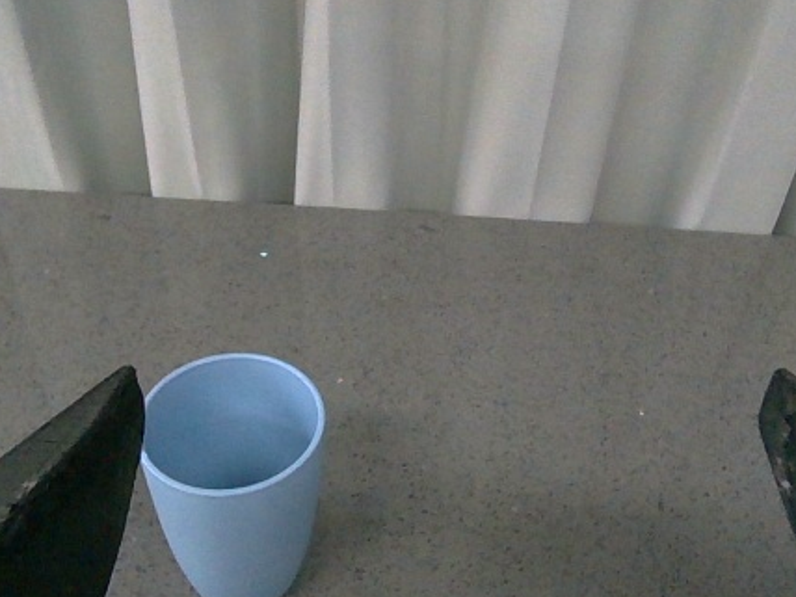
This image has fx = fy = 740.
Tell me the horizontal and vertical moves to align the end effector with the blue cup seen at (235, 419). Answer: left by 77 mm, down by 185 mm
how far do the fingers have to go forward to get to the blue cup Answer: around 190 mm
